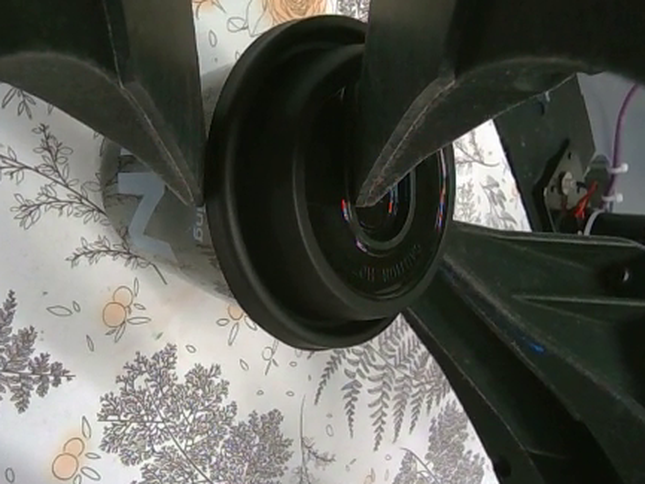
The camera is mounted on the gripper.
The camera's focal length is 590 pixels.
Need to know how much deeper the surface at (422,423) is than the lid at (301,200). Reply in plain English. About 26.5 cm.
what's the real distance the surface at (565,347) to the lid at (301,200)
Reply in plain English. 10.4 cm or so.
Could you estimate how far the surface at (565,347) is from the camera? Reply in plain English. It's roughly 18.4 cm from the lens.
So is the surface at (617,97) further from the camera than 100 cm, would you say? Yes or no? no
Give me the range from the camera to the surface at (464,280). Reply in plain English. It's roughly 18.6 cm from the lens.
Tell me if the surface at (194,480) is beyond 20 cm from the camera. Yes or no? yes
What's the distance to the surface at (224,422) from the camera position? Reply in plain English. 26.6 cm from the camera.
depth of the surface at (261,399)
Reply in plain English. Roughly 28.2 cm.
